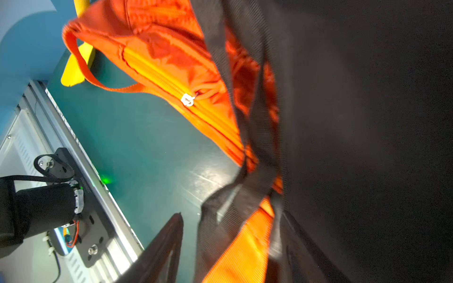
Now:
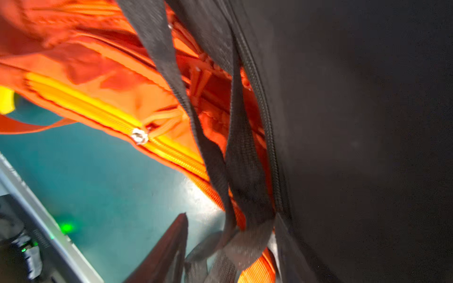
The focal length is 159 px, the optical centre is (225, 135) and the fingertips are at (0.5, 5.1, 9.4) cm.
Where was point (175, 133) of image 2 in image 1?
[212, 101]
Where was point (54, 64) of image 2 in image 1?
[142, 44]
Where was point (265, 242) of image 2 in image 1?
[266, 187]
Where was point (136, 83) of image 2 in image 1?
[190, 64]
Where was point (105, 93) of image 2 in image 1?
[170, 67]
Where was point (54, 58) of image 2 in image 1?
[142, 40]
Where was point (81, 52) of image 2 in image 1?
[158, 39]
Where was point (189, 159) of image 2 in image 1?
[220, 121]
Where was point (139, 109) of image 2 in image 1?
[190, 81]
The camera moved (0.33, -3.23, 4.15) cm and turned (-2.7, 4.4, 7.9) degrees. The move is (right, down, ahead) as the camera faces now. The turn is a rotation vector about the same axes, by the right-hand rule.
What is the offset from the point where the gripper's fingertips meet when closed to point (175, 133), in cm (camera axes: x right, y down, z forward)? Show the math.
Match in image 1: (212, 101)
Lens distortion: small, but non-square pixels can throw off triangulation
Depth ~ 10.4 cm
Right of the camera = (x - centre x) * depth / focal length = (175 - 225) * 10.4 / 159 = -3.3 cm
Down from the camera = (y - centre y) * depth / focal length = (133 - 135) * 10.4 / 159 = -0.1 cm
Offset = (right, down, depth) - fingertips = (-3.3, -0.1, 10.4) - (0.5, 5.1, 9.4) = (-3.8, -5.2, 1.0) cm
Between the fingers? no
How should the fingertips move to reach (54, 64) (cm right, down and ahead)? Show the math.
Match in image 1: (142, 44)
Lens distortion: small
Corrected for the turn = (142, 44) rotated by (2.7, -4.4, -7.9) degrees = (110, 43)
Shift in x = 110 - 54 = 56 px
Pixels from centre = 110 - 225 = -115 px
Depth = (focal length * move right - pixels from centre * move ahead) / shift = (159 * 0.33 - (-115) * 4.15) / 56 = (52.47 - (-477.25)) / 56 = 529.72 / 56 = 9.5 cm
Right of the camera ~ -10.3 cm
Down from the camera ~ -3.9 cm
Offset = (right, down, depth) - fingertips = (-10.3, -3.9, 9.5) - (0.5, 5.1, 9.4) = (-10.8, -9.0, 0.1) cm
Between the fingers? no
